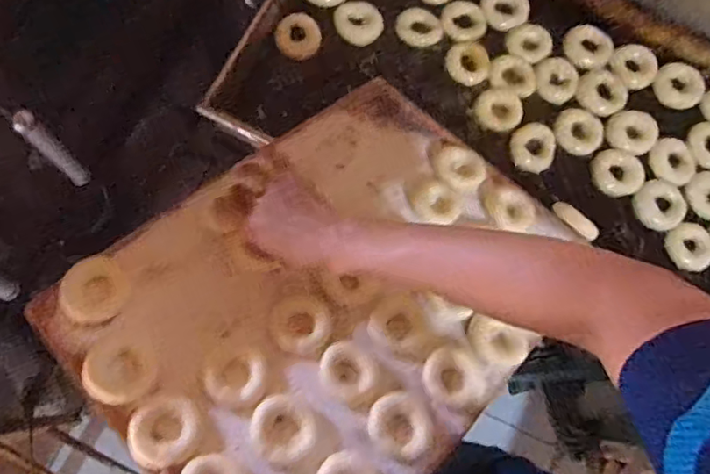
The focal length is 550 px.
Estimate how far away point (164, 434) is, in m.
0.539
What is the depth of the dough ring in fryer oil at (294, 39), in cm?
88.4
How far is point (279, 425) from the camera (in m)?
0.552
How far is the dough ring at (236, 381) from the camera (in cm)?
57.8
